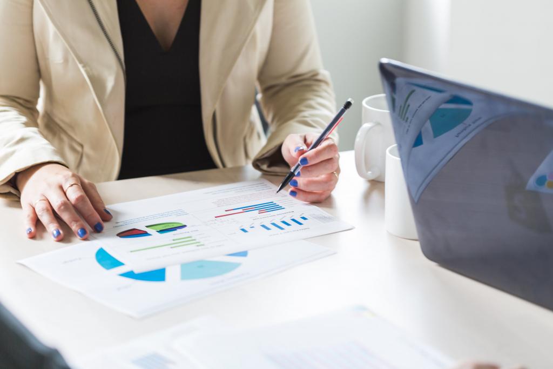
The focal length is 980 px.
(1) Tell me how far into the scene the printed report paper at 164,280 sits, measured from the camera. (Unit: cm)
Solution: Its depth is about 91 cm.
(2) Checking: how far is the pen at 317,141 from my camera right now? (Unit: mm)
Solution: Close to 1126 mm.
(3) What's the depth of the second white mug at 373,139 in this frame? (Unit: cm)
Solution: The depth is 113 cm.
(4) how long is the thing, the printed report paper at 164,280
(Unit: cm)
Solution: Maybe 29 cm.
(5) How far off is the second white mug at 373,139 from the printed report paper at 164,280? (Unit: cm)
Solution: About 34 cm.
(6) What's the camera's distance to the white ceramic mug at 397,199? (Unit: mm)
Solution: 987 mm, roughly.
